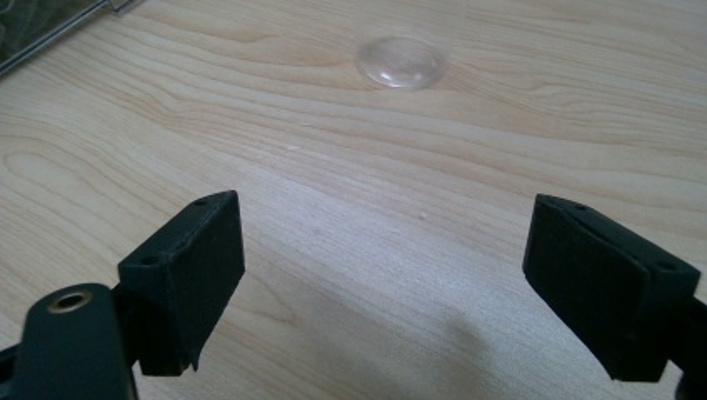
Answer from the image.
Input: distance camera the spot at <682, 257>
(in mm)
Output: 134mm
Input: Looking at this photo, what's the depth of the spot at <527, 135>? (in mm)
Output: 166mm
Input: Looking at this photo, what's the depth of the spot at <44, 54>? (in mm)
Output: 200mm
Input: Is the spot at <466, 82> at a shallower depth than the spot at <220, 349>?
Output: no
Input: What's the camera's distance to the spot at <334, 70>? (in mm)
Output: 192mm
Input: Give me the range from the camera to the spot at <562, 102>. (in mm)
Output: 179mm
